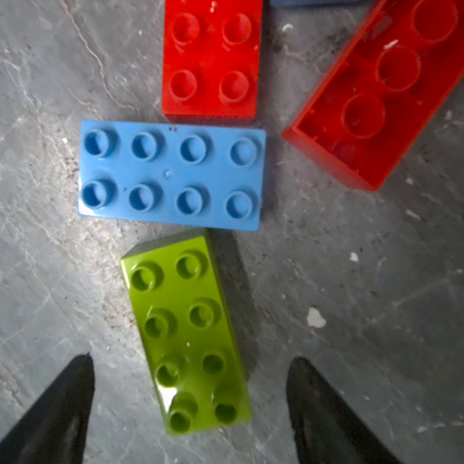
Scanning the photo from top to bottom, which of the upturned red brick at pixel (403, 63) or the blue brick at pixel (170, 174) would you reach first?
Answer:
the upturned red brick
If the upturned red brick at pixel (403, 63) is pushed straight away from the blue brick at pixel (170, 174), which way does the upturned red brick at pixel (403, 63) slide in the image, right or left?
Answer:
right
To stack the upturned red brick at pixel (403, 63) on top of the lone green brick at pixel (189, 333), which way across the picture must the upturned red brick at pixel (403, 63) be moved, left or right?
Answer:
left
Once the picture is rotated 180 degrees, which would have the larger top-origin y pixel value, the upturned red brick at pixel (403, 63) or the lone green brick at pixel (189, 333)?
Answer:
the upturned red brick
